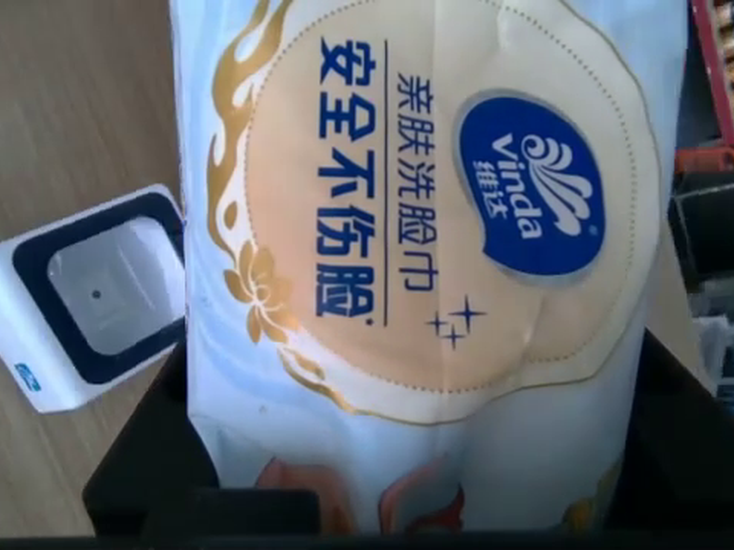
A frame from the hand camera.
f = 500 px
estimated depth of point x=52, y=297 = 25.1 cm
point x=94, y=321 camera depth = 26.4 cm
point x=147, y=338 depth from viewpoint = 28.3 cm
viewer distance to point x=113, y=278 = 27.1 cm
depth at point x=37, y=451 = 28.5 cm
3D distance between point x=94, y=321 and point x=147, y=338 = 3.1 cm
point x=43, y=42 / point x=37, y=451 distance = 26.0 cm
